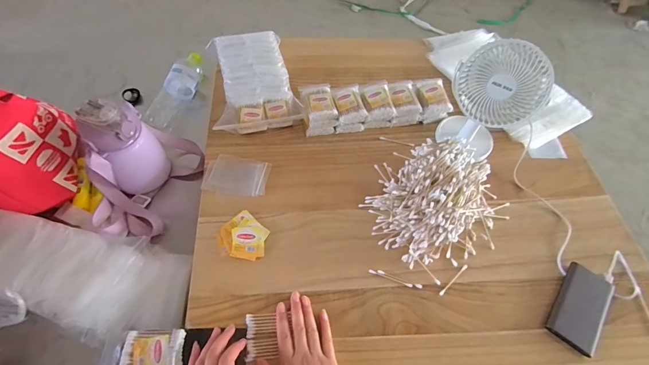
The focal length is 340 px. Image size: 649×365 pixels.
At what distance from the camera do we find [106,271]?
52.1cm

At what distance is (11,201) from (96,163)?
0.568ft

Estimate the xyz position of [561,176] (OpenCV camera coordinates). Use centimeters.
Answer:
(47.7, -1.2, 68.4)

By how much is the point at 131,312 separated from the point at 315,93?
1.618 feet

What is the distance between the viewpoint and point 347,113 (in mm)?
662

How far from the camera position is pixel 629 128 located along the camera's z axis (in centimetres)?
156.4

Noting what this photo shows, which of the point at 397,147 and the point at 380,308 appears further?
the point at 397,147

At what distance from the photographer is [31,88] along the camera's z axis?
734 millimetres

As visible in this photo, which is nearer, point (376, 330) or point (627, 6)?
point (376, 330)

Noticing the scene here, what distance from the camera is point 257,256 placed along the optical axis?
1.801 feet

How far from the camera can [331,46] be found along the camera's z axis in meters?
0.85

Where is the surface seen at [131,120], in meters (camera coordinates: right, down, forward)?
(-0.306, -0.099, 0.540)

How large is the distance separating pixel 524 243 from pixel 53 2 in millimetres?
2101

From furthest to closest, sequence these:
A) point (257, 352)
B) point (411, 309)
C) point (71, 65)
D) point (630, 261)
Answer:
point (71, 65) > point (630, 261) > point (411, 309) > point (257, 352)

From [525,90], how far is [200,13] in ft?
5.39

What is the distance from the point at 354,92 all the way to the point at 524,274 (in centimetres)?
44.9

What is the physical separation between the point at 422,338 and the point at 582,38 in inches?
86.65

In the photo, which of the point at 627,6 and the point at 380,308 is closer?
the point at 380,308

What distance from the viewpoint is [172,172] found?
2.249 feet

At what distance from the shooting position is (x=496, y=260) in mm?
576

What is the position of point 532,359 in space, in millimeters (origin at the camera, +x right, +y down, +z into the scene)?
(304, 258, 497)

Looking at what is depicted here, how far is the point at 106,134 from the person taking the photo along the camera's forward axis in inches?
20.84

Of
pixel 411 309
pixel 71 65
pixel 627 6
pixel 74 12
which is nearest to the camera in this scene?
pixel 411 309
